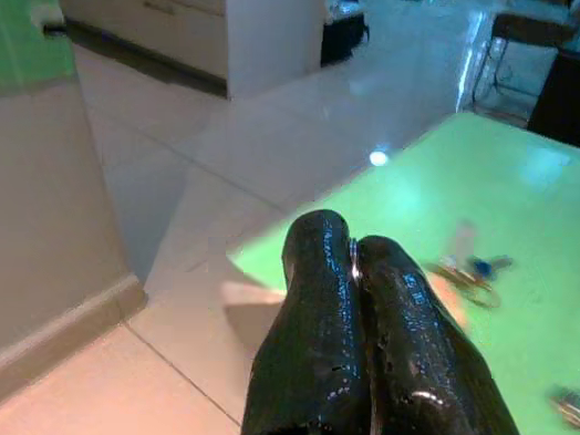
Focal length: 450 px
Prompt: I need to know: is point x=175, y=324 over 1500 millimeters from the camera?
Response: No.

Prompt: Which has the larger depth value, point x=563, y=381 or the point located at x=468, y=273?
Response: point located at x=468, y=273

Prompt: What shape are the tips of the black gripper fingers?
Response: Rounded

Prompt: camera to point x=174, y=422 distance pls
Report lengths in mm. Number only.
Response: 840

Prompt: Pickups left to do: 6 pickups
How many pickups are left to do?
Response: There are 6 pickups left to do.

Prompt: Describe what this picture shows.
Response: Two glossy black gripper fingers reach toward a green tabletop with a few small blurry items on it, in a room with a pale tiled floor.

